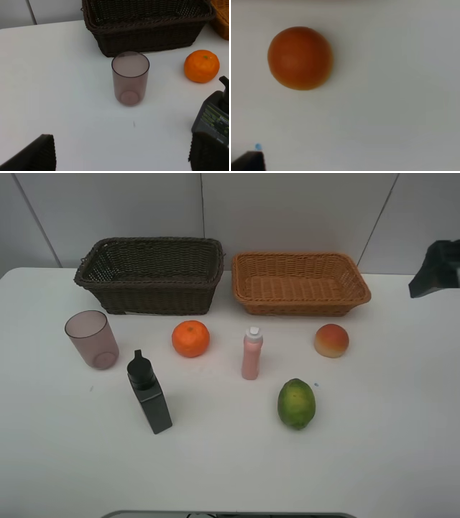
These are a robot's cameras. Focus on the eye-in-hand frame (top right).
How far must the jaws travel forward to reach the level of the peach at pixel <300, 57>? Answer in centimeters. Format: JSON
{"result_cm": 18.3}
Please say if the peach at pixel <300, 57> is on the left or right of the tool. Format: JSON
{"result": "left"}
